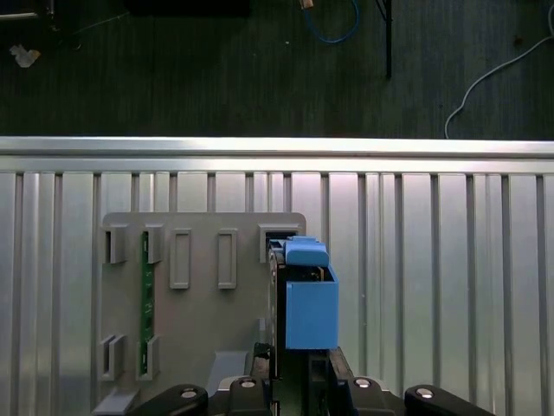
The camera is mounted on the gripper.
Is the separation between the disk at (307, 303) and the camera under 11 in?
yes
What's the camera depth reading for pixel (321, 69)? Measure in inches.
47.1 in
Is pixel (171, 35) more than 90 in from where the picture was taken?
no
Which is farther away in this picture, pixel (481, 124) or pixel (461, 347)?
pixel (481, 124)
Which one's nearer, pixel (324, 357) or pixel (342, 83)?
pixel (324, 357)
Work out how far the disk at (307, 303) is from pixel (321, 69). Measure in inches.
47.4 in
